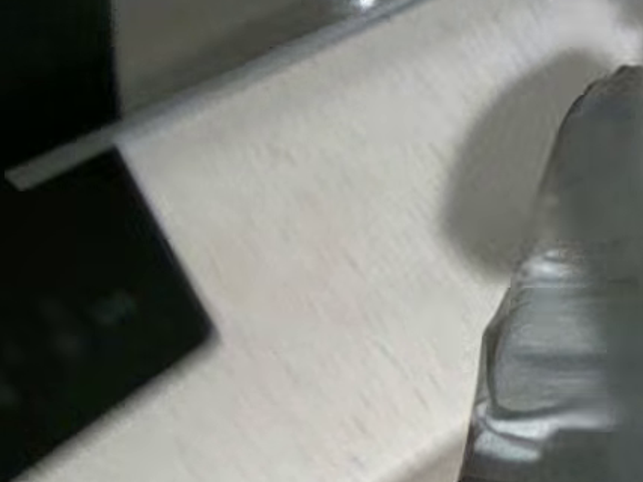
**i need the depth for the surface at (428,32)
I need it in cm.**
It's about 42.9 cm away.

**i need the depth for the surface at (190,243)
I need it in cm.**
It's about 48.5 cm away.

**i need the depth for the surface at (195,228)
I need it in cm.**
It's about 48.4 cm away.

